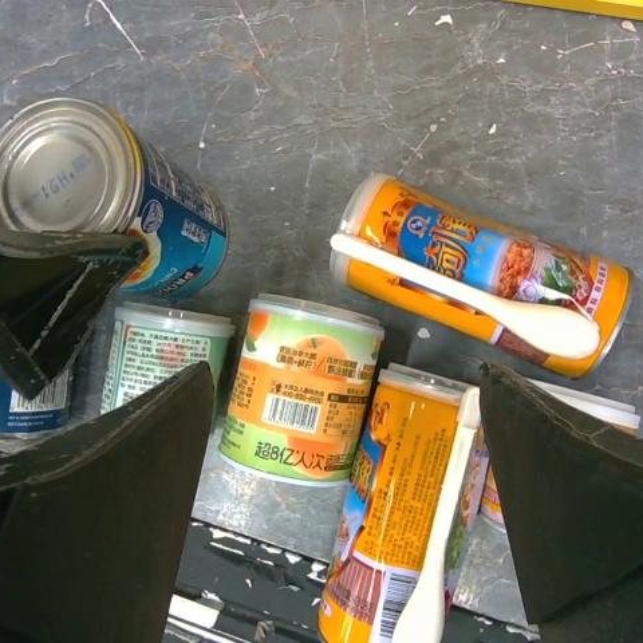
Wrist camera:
**If the blue-labelled can seen at (98,201) and the short orange can seen at (304,389) got mixed up and traded places, where would the blue-labelled can seen at (98,201) sit relative to the short orange can seen at (304,389) afterward, left or right?**
Right.

**If someone pokes the left side of the blue-labelled can seen at (98,201) from the camera's perspective, does it slide closer or farther with respect to the short orange can seen at (304,389)?**
Closer.

